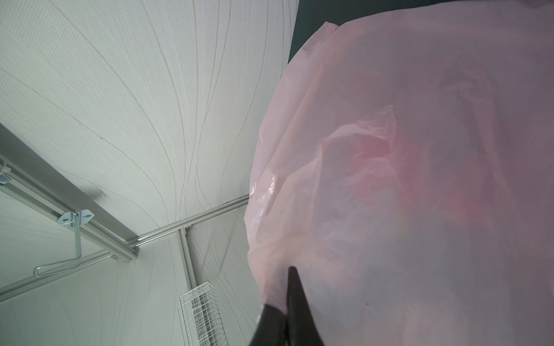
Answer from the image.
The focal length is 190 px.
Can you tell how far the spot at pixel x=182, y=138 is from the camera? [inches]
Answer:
20.7 inches
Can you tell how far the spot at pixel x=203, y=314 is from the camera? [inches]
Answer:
26.0 inches
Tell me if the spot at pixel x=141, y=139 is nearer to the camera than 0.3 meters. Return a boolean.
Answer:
false
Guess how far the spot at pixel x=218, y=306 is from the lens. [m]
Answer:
0.708 meters
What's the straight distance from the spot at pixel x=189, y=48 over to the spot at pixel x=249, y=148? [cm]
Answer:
37.2 centimeters
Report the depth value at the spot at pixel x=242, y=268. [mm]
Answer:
781 millimeters
